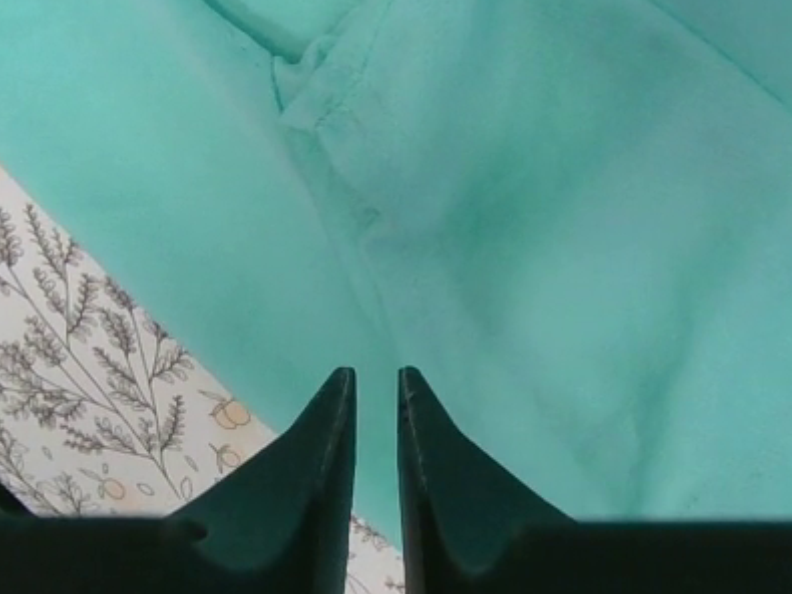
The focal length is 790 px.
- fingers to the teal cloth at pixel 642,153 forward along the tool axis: 6 centimetres
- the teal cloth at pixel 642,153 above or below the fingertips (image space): above
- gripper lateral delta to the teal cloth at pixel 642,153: 6 centimetres right
